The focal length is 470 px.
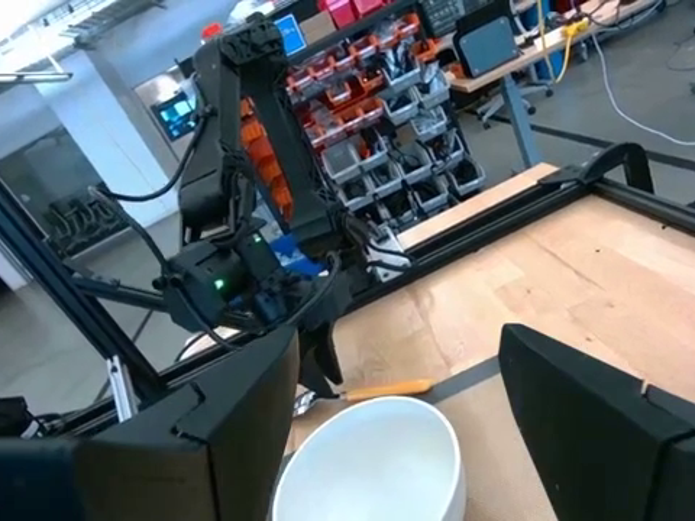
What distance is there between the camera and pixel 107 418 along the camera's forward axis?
0.742 m

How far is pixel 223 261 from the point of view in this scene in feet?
1.477

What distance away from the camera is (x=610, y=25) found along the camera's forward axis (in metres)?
2.031

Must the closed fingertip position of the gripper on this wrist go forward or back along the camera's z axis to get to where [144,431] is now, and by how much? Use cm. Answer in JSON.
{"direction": "back", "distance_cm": 5.0}

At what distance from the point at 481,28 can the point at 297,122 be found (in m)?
1.823

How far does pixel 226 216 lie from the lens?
0.473 m

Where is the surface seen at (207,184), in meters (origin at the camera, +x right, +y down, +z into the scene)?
(-0.140, -0.076, 0.471)

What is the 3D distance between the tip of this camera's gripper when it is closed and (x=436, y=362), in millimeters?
433

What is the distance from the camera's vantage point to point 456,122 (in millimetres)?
2260

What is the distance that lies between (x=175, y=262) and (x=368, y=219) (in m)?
1.906

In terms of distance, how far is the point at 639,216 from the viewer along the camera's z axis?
1.894 ft

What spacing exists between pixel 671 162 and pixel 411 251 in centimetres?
217.7

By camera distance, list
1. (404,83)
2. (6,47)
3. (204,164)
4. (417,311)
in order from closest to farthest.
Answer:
(204,164) → (417,311) → (404,83) → (6,47)

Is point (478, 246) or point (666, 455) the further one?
point (478, 246)

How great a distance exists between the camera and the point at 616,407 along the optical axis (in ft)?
0.215

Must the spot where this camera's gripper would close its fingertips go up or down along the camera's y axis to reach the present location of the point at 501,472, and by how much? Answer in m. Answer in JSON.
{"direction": "down", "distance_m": 0.152}

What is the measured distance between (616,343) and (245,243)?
365 millimetres

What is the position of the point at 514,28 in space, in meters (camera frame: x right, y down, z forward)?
(0.765, -1.062, 2.131)

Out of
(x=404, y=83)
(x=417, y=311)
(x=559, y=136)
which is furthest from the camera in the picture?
(x=559, y=136)

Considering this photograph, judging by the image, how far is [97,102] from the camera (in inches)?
191.29

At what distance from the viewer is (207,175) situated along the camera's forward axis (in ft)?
1.570

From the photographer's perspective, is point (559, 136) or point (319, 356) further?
point (559, 136)

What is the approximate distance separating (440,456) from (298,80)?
6.666 feet

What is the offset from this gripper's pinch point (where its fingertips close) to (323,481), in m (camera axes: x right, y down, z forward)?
(-0.032, 0.169, 0.290)

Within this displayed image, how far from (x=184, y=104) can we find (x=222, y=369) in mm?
5469

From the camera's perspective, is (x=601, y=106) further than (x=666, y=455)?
Yes

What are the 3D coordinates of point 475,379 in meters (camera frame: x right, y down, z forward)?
(0.130, 0.121, 0.474)
